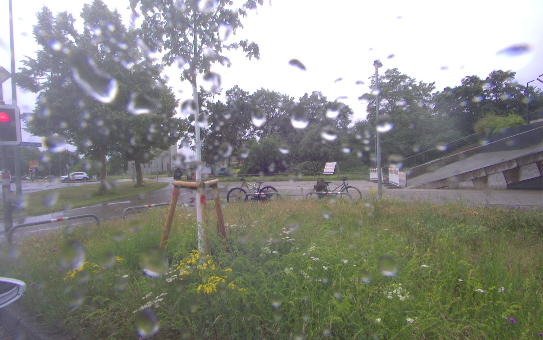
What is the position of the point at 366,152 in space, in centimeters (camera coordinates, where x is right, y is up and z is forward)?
(1500, 349, 4406)

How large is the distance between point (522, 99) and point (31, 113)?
52818 mm

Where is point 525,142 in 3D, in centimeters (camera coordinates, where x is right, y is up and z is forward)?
(1311, 161, 1438)

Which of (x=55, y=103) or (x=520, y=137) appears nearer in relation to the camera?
(x=520, y=137)

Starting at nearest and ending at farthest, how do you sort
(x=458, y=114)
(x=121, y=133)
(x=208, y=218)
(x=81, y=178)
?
1. (x=208, y=218)
2. (x=121, y=133)
3. (x=458, y=114)
4. (x=81, y=178)

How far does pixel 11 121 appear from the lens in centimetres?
721

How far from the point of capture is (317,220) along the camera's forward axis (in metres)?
6.19

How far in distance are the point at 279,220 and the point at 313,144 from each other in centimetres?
3665

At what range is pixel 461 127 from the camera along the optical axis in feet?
118

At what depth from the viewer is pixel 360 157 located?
3910 centimetres

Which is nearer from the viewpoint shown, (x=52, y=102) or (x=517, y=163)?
(x=517, y=163)

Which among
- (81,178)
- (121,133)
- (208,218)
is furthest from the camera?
(81,178)

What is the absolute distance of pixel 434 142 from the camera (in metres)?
35.7

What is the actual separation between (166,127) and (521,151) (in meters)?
25.7

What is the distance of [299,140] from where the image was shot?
4757 cm

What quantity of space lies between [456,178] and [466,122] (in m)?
28.0

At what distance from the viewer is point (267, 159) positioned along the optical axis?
44.1 meters

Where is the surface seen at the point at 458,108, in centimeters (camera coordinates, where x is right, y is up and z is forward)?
(2321, 800, 3454)

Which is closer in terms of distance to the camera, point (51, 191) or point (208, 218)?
point (208, 218)

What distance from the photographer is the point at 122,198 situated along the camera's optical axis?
49.6 ft

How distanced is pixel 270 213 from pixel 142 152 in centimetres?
2581

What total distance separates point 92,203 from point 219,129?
137 ft

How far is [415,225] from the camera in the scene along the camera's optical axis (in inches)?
175
